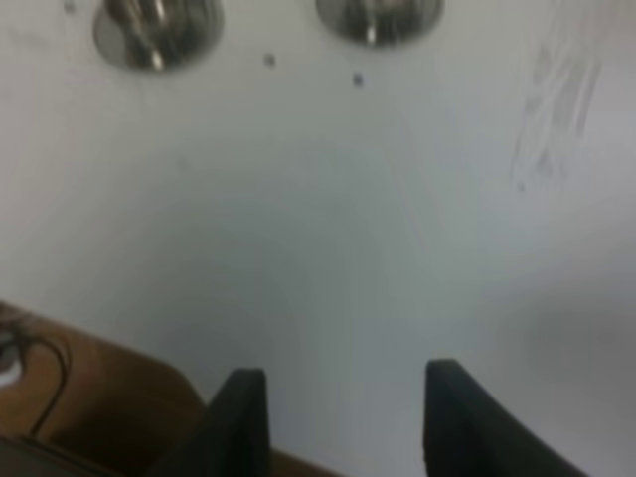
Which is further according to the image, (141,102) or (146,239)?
(141,102)

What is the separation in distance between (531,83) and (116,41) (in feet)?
0.98

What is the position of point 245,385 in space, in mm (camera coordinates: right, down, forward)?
(-12, 25, 105)

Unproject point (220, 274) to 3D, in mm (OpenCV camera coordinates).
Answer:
(-62, 21, 388)

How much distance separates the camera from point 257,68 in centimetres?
44.0

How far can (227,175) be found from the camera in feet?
1.35

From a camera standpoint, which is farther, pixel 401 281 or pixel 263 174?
pixel 263 174

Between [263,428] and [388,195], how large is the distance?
30.1 centimetres

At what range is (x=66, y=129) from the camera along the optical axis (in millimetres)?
432

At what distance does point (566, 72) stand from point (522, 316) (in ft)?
0.59

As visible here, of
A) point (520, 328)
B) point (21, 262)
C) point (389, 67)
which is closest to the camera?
point (520, 328)

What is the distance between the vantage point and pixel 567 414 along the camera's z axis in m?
0.35

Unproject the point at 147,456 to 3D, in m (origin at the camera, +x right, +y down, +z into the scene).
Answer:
(-0.099, 0.126, 0.355)

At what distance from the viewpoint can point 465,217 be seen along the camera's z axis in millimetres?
391

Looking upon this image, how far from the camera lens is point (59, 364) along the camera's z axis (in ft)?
1.23

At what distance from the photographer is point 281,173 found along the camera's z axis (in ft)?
1.34

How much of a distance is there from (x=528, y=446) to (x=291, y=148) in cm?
34.7

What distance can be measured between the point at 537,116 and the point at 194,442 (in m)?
0.39

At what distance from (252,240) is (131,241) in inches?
3.20

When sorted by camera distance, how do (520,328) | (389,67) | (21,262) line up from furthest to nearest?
1. (389,67)
2. (21,262)
3. (520,328)

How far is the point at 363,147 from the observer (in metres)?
0.41

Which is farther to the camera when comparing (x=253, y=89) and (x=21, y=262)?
(x=253, y=89)

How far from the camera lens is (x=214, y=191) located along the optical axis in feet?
1.34
